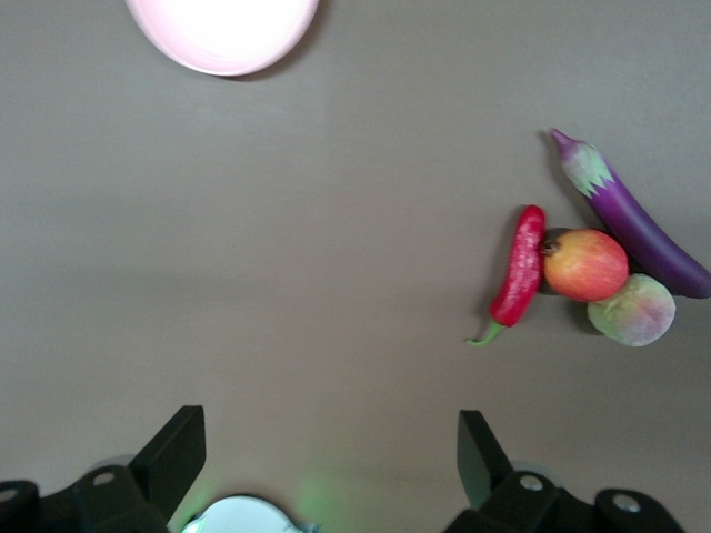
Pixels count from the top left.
Prompt: What's the camera's distance to the spot at pixel (177, 463)?
1) 5 inches
2) 2 inches
Response: 1) 5 inches

Prompt: Is the spot at pixel (660, 71) nearer the camera than the spot at pixel (108, 233), or is it the reverse?
1) the spot at pixel (660, 71)
2) the spot at pixel (108, 233)
Response: 1) the spot at pixel (660, 71)

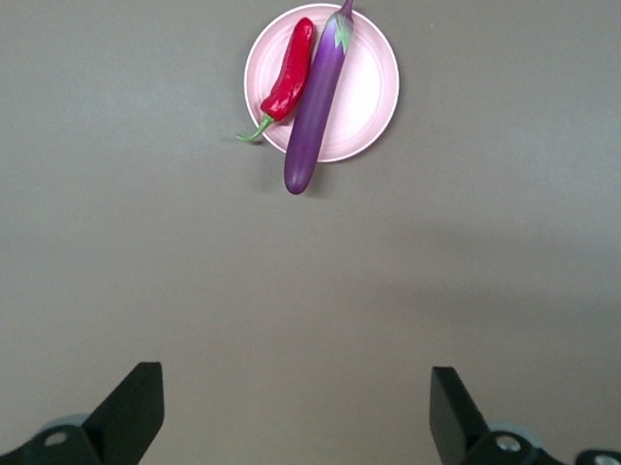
Prompt: What's the camera's distance to the spot at pixel (366, 69)?
1) 11 inches
2) 110 inches
3) 50 inches
4) 23 inches
Response: 4) 23 inches

Prompt: Is the spot at pixel (299, 308) nearer the camera than the spot at pixel (599, 462), or is it the reverse?
1) the spot at pixel (599, 462)
2) the spot at pixel (299, 308)
Response: 1) the spot at pixel (599, 462)

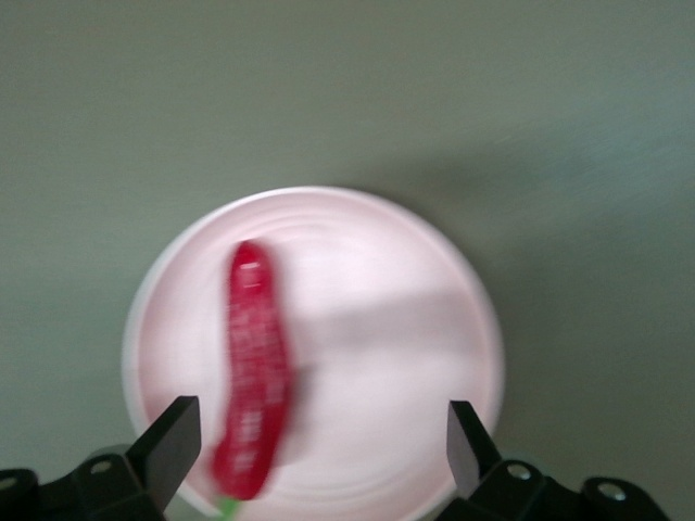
Prompt: What's the camera's distance to the spot at pixel (231, 256)?
1) 9 inches
2) 4 inches
3) 2 inches
Response: 1) 9 inches

